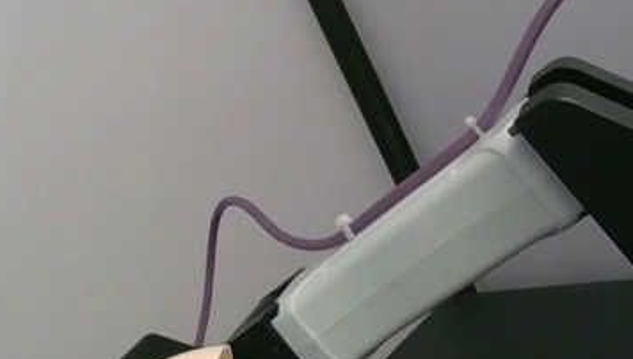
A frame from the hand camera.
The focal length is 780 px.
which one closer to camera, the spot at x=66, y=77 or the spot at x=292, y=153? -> spot at x=66, y=77
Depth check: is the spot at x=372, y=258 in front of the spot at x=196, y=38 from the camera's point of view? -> Yes.
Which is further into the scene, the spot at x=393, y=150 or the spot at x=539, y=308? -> spot at x=393, y=150
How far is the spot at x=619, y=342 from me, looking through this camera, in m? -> 0.709
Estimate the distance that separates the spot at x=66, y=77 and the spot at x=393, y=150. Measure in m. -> 0.426
